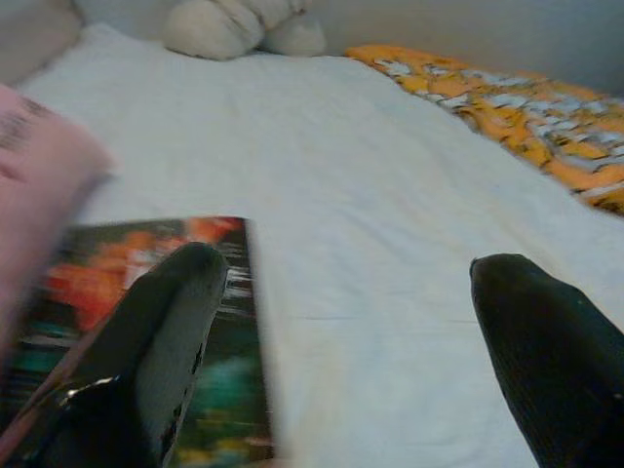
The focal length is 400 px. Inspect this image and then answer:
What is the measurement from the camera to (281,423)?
226mm

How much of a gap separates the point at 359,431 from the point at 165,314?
0.656 feet

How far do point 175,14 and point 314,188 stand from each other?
0.852 meters

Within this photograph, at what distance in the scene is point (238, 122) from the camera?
60.2cm

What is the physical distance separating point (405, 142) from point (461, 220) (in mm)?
214

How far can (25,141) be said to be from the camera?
26.6 centimetres

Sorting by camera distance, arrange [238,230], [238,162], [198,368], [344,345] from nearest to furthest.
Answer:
[198,368]
[344,345]
[238,230]
[238,162]

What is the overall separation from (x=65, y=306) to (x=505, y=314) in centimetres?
28.1

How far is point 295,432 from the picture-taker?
0.224 meters

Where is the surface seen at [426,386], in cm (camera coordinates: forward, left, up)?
(26.2, -7.3, -9.9)

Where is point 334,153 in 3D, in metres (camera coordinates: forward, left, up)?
(0.544, -0.026, 0.113)

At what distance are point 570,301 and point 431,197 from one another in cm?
41.4

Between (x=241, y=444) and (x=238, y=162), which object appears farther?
(x=238, y=162)

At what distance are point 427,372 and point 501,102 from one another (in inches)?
29.47

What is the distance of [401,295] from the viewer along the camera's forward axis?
0.328m

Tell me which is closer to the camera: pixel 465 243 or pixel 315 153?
pixel 465 243

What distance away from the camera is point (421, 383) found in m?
0.263

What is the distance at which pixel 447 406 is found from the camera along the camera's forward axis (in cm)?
25.3

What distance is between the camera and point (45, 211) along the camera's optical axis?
0.258 m

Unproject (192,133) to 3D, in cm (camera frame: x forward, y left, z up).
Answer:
(55.1, 17.2, 14.4)

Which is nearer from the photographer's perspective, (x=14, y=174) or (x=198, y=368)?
(x=198, y=368)

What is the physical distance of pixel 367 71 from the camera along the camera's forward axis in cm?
93.9

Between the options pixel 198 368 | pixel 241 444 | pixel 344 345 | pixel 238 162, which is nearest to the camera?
pixel 198 368
